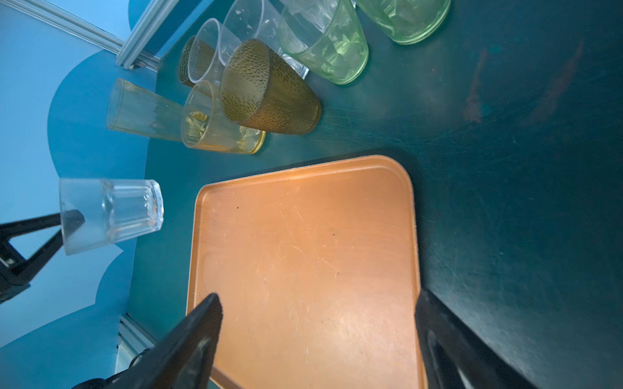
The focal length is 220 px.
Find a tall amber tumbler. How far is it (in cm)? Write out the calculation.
Pixel: (269, 100)
Opposite edges: (243, 125), (291, 68)
Span in the image = sqrt((291 - 243)^2 + (125 - 68)^2) = 75 px
True span: about 7.0 cm
Distance = focal length * true span / span in the image = 220 * 7.0 / 75 = 20.5 cm
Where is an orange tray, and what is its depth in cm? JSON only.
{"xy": [303, 254], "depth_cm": 25.6}
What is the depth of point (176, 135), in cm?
43.0
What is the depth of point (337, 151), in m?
0.253
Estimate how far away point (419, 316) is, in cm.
9.2
